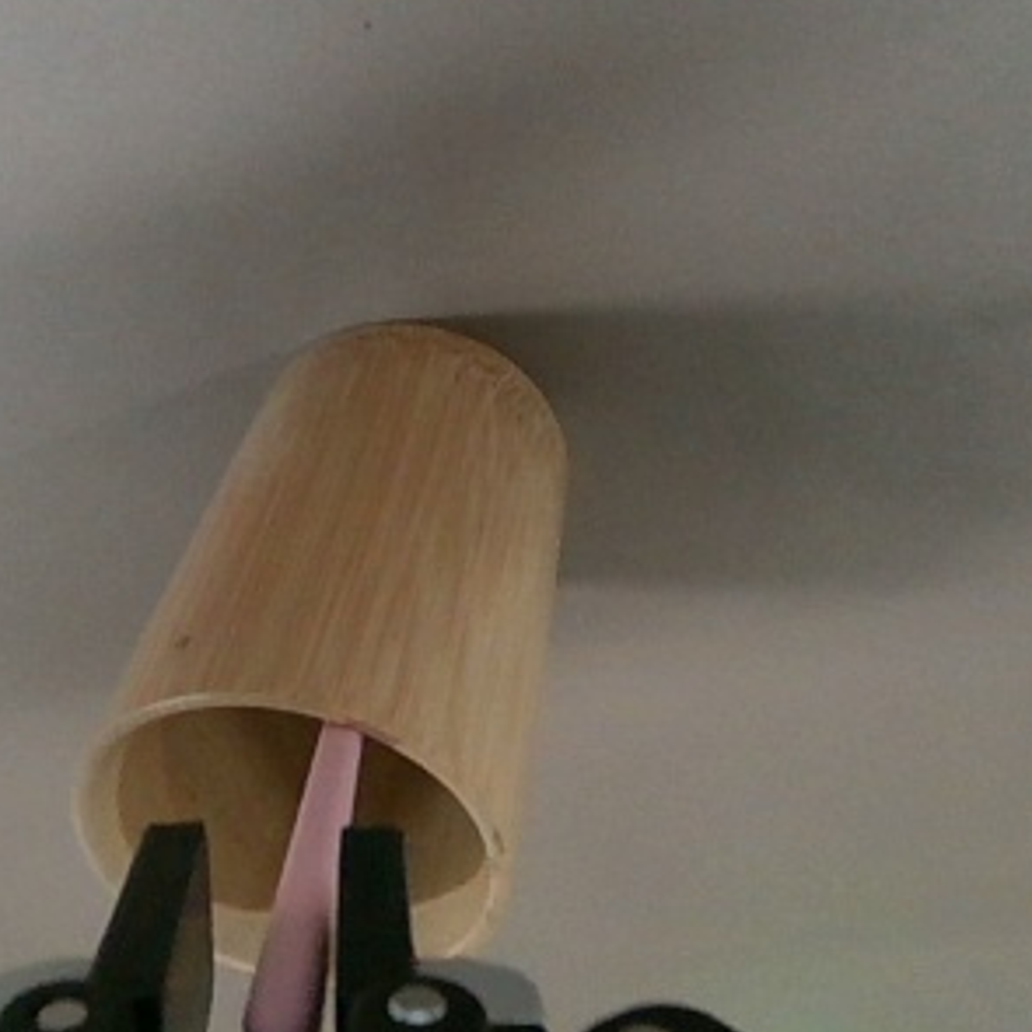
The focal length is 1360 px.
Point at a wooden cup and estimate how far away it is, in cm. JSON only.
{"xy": [355, 571], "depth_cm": 25.2}
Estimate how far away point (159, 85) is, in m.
0.30
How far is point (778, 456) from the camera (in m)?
0.32
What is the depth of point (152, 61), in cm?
30.2
